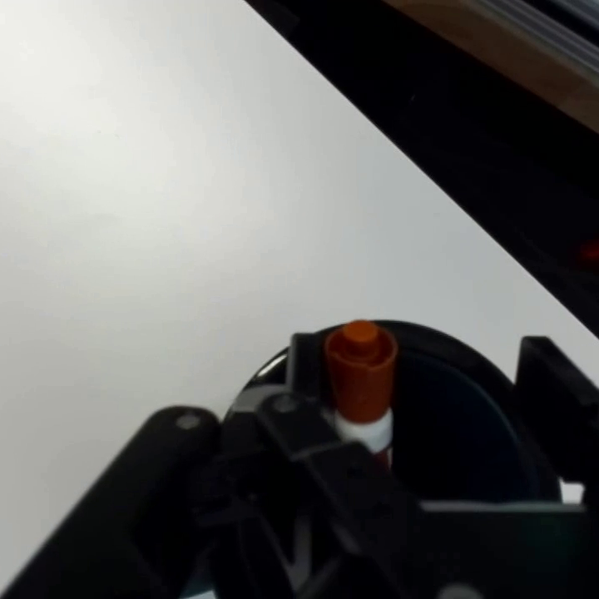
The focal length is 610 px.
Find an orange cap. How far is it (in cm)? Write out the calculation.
Location: (361, 344)
Edge pixels: (355, 321), (375, 420)
Size in the image = √((375 - 355)² + (420 - 321)²) = 101 px
Physical size ≈ 2.9 cm
Depth = focal length · physical size / size in the image = 610 · 2.9 / 101 = 17.5 cm
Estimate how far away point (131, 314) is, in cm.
25.1
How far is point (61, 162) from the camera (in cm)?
26.0
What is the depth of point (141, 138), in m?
0.269
